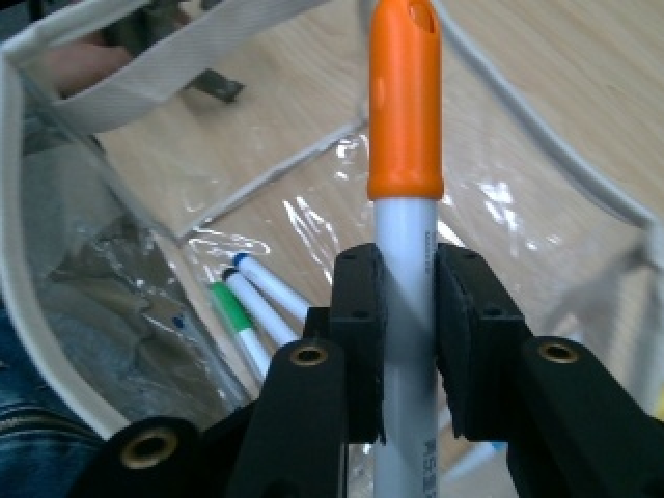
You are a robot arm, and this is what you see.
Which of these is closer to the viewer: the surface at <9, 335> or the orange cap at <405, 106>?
the orange cap at <405, 106>
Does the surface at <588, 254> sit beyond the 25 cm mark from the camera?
yes
